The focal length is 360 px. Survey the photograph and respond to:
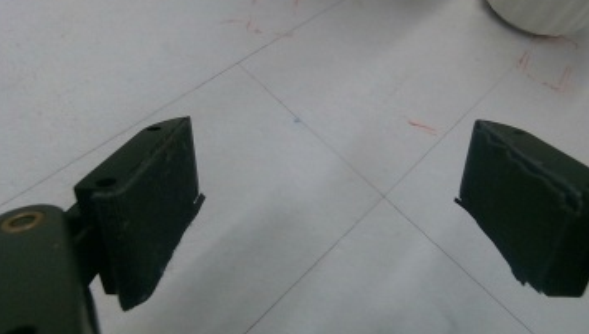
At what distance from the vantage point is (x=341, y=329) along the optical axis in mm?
120

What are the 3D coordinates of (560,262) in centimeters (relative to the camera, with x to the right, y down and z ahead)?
(5.2, 1.9, 6.8)

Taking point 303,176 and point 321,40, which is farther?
point 321,40

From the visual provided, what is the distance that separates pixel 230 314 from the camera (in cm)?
12.0

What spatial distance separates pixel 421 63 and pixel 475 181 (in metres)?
0.108

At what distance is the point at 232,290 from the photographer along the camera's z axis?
124mm

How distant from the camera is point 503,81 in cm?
18.2

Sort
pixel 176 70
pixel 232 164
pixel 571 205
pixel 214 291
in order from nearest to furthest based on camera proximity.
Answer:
1. pixel 571 205
2. pixel 214 291
3. pixel 232 164
4. pixel 176 70

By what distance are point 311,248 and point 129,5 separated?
0.153 metres

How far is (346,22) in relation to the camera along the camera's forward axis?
0.193 m

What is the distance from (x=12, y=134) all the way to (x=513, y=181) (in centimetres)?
17.5

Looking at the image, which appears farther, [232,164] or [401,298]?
[232,164]

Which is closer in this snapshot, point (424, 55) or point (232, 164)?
point (232, 164)

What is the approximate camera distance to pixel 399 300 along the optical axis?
0.127 meters

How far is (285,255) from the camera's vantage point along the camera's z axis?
0.131 m

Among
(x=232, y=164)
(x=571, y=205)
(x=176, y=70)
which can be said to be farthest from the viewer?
(x=176, y=70)

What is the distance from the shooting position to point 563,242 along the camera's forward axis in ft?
0.217

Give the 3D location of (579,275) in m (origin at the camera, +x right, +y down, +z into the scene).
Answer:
(0.057, 0.021, 0.068)

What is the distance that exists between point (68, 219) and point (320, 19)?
0.161 meters

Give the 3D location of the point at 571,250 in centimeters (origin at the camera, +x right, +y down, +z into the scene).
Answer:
(5.3, 1.6, 6.6)

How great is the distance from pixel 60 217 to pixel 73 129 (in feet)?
0.304

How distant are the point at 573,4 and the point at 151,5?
212 millimetres

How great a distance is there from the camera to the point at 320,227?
5.41 inches
